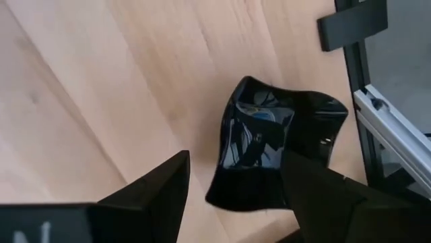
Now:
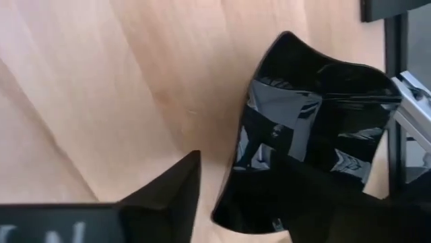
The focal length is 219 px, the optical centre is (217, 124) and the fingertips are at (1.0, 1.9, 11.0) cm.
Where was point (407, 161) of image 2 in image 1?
[382, 159]
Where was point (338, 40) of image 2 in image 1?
[304, 67]
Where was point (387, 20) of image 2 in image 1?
[346, 48]
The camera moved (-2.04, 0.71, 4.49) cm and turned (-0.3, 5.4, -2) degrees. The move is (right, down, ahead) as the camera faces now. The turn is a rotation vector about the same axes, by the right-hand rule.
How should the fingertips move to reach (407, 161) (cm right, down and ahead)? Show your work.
Same point in image 1: (382, 159)
Lens distortion: small
With the camera's turn undone = (382, 159) rotated by (0.3, -5.4, 2) degrees = (350, 161)
Parallax in x = 350 - 407 = -57 px
Pixels from centre = 350 - 217 = 133 px
Depth = (focal length * move right - pixels from centre * move ahead) / parallax = (219 * (-2.04) - 133 * 4.49) / (-57) = (-446.76 - 597.17) / (-57) = -1043.93 / (-57) = 18.3 cm
Right of the camera ~ 16.1 cm
Down from the camera ~ 3.2 cm
From the fingertips = (right, down, depth) - fingertips = (16.1, 3.2, 18.3) - (1.0, 1.9, 11.0) = (15.1, 1.3, 7.3) cm
Would closing now pinch that exact spot? no
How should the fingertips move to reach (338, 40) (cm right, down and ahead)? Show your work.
Same point in image 1: (304, 67)
Lens distortion: small
With the camera's turn undone = (304, 67) rotated by (0.3, -5.4, 2) degrees = (283, 70)
Parallax in x = 283 - 338 = -55 px
Pixels from centre = 283 - 217 = 66 px
Depth = (focal length * move right - pixels from centre * move ahead) / parallax = (219 * (-2.04) - 66 * 4.49) / (-55) = (-446.76 - 296.34) / (-55) = -743.1 / (-55) = 13.5 cm
Right of the camera = (x - centre x) * depth / focal length = (338 - 217) * 13.5 / 219 = 7.5 cm
Down from the camera = (y - centre y) * depth / focal length = (40 - 124) * 13.5 / 219 = -5.2 cm
From the fingertips = (right, down, depth) - fingertips = (7.5, -5.2, 13.5) - (1.0, 1.9, 11.0) = (6.5, -7.1, 2.5) cm
Would closing now pinch that exact spot? no
